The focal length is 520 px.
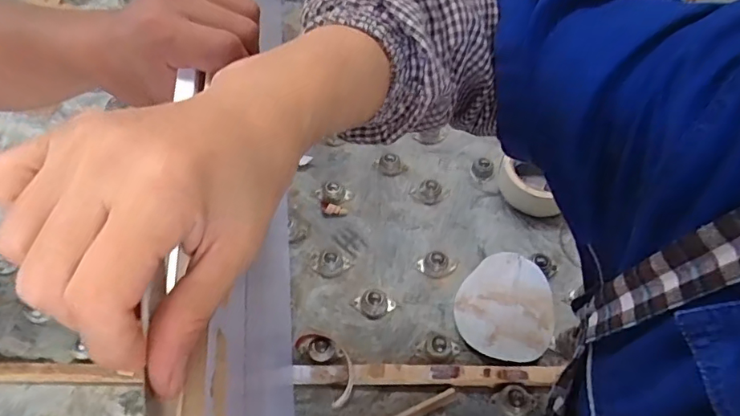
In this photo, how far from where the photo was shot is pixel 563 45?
29.3 cm

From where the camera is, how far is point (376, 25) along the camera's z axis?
0.257 m

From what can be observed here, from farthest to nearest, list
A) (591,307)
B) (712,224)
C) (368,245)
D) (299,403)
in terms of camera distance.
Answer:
(368,245)
(299,403)
(591,307)
(712,224)

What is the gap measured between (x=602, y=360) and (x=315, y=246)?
354 mm

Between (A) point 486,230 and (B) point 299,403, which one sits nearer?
(B) point 299,403

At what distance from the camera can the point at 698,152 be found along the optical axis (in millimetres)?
239

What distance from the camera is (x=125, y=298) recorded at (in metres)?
0.155

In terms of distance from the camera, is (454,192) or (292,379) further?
(454,192)

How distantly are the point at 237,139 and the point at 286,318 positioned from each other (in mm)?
374

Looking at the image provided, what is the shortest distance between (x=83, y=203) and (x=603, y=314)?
11.47 inches

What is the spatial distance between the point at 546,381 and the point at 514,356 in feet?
0.121

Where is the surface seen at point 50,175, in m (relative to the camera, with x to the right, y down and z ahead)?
(-0.102, -0.010, 0.165)

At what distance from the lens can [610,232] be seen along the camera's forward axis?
12.77 inches

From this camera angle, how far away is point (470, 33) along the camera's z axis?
0.280 m

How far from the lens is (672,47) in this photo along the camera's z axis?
25.2cm

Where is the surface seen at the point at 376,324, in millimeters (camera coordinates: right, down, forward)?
(6, 124, 548)

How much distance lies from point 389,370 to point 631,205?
0.967ft

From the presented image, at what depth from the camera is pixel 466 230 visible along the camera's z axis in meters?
0.615

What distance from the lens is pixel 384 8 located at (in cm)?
25.7

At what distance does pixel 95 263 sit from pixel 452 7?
0.697 ft

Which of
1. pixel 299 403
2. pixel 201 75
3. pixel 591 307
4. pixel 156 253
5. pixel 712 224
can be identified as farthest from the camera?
pixel 299 403

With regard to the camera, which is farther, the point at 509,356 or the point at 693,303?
the point at 509,356

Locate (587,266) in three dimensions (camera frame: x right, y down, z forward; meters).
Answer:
(0.153, 0.041, 0.364)
